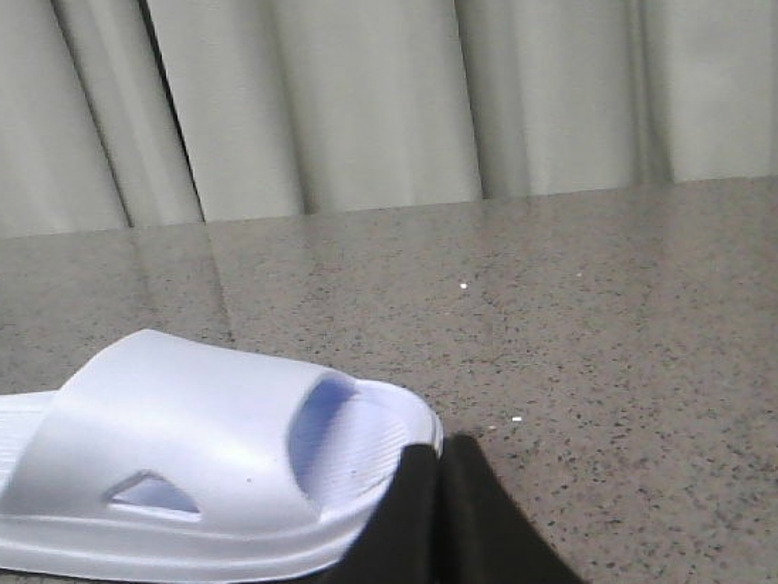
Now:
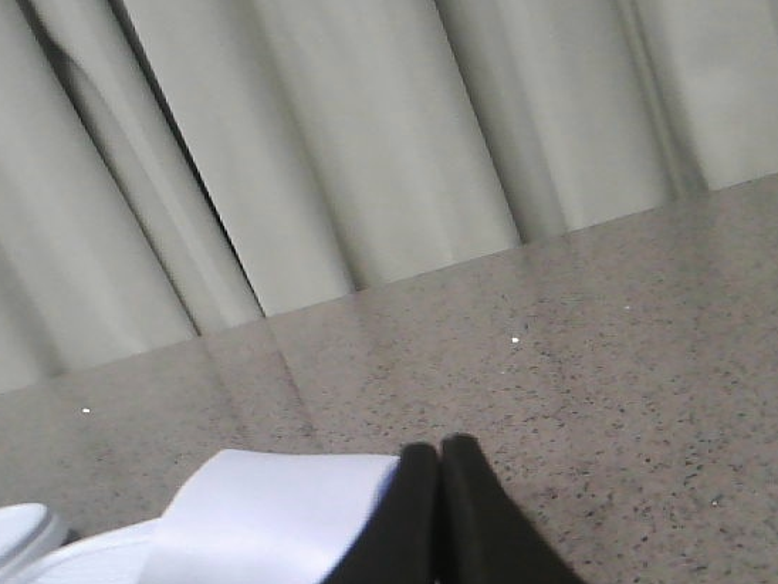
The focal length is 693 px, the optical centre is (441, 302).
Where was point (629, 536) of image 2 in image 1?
[550, 482]
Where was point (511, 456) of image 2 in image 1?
[443, 392]
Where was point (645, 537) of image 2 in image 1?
[565, 485]
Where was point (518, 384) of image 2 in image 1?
[461, 327]
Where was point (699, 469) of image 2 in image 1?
[627, 431]
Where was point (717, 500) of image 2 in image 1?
[641, 462]
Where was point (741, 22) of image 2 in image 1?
[742, 19]
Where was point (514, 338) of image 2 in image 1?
[463, 284]
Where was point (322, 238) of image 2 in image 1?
[281, 150]
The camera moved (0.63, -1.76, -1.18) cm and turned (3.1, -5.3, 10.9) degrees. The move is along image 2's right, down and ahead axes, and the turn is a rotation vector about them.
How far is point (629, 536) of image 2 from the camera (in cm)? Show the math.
In image 1: (550, 482)
Lens distortion: small
Corrected for the turn = (550, 482) rotated by (-3.1, 5.3, -10.9) degrees = (656, 496)
Parallax in y = 496 − 536 = -40 px
Pixels from centre = 496 − 302 = 194 px
Depth = (focal length × move down − pixels from centre × move ahead) / parallax = (693 × (-1.76) − 194 × (-1.18)) / (-40) = (-1219.68 − (-228.92)) / (-40) = -990.76 / (-40) = 24.8 cm
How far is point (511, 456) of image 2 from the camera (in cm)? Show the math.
In image 1: (443, 392)
Lens distortion: small
Corrected for the turn = (443, 392) rotated by (-3.1, 5.3, -10.9) degrees = (528, 423)
Parallax in y = 423 − 456 = -33 px
Pixels from centre = 423 − 302 = 121 px
Depth = (focal length × move down − pixels from centre × move ahead) / parallax = (693 × (-1.76) − 121 × (-1.18)) / (-33) = (-1219.68 − (-142.78)) / (-33) = -1076.9 / (-33) = 32.6 cm
